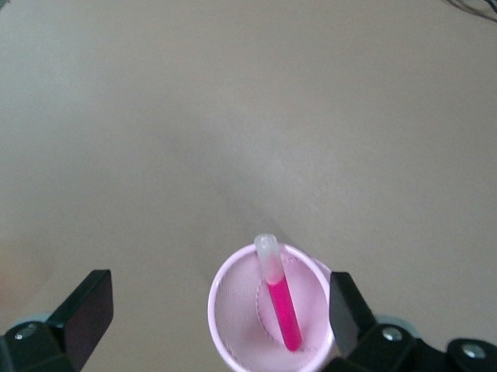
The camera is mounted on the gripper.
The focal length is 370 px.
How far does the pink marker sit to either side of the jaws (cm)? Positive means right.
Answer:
2.6
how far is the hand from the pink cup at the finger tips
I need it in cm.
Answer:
15.4
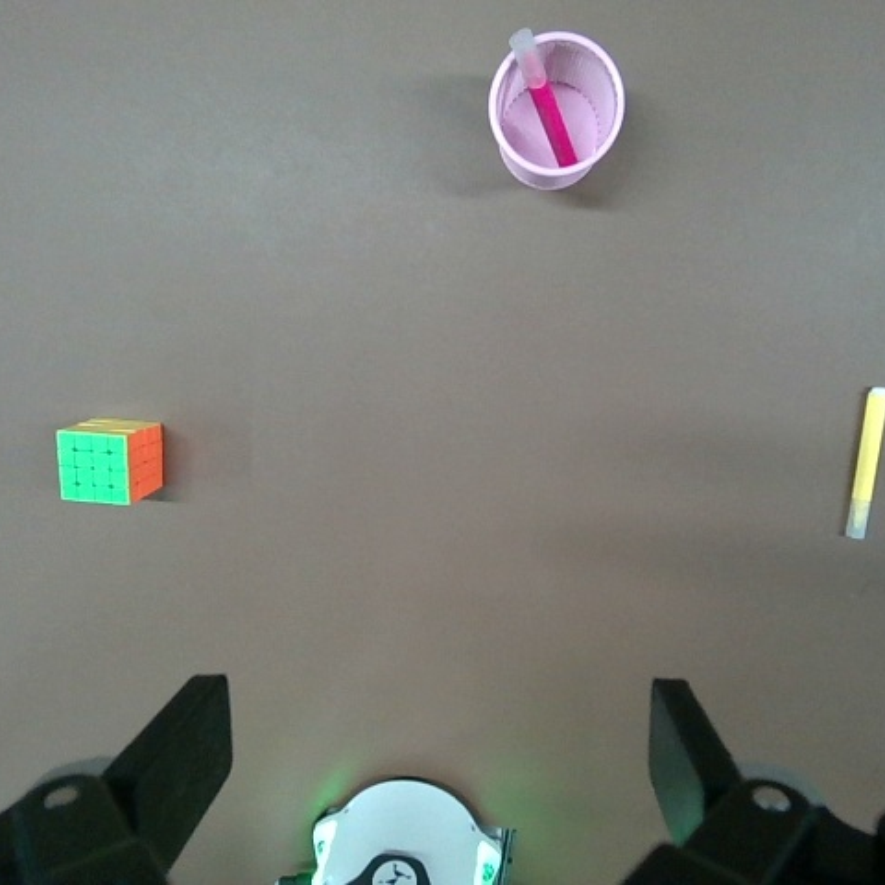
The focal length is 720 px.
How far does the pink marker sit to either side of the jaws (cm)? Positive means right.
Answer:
3.4
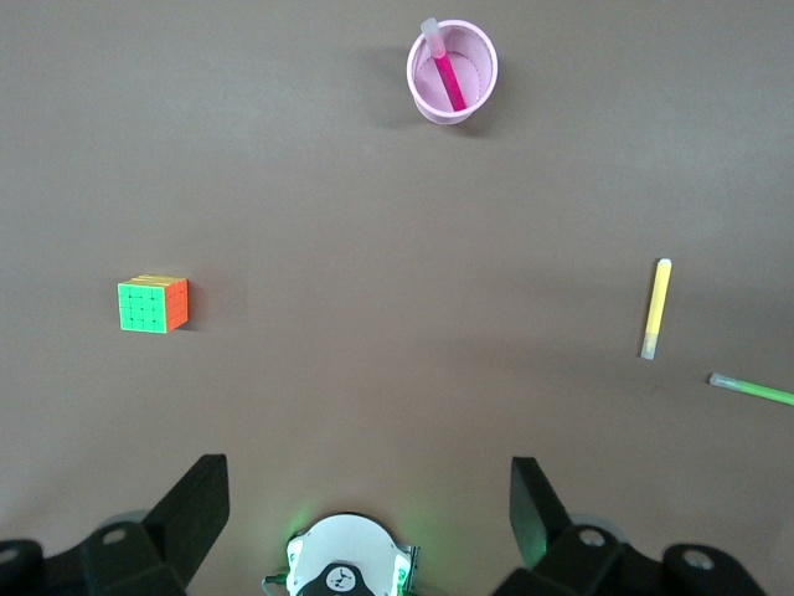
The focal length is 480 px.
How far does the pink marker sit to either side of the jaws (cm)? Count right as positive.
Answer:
3.9
